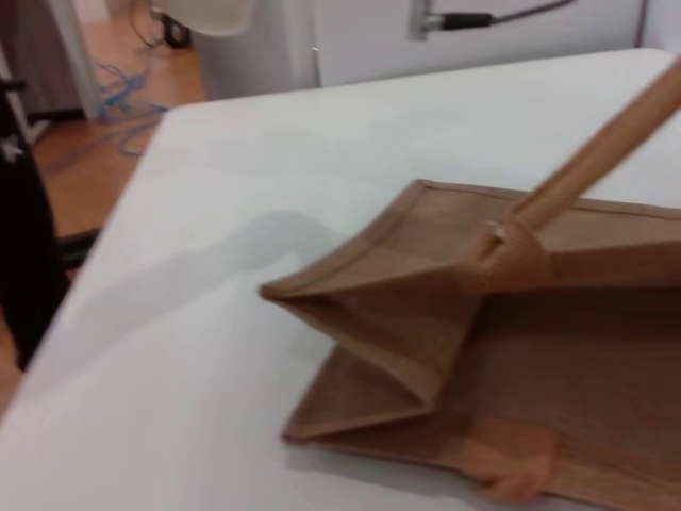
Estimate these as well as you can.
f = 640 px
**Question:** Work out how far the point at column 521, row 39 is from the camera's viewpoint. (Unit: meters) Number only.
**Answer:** 0.783

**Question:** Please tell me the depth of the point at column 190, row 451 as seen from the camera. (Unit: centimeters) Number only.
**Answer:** 31.3

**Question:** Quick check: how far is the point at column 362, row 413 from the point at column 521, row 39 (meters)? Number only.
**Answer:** 0.618

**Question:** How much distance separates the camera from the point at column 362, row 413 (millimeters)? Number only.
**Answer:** 306

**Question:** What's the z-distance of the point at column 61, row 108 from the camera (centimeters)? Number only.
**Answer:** 282.7

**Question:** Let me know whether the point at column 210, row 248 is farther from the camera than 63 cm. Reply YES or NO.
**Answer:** NO

